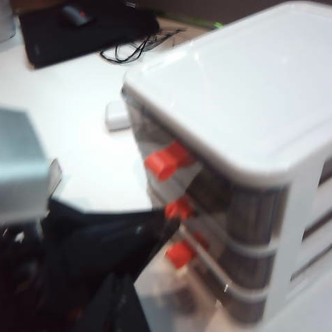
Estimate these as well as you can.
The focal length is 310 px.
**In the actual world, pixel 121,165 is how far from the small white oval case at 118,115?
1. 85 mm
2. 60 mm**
1

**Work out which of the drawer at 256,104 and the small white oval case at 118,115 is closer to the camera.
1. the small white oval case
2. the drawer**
2

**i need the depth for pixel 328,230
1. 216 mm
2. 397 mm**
1

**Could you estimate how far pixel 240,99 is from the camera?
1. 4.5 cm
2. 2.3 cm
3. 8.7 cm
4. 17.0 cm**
4

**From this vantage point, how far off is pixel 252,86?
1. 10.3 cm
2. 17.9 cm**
2

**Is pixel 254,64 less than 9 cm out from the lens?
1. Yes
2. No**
2

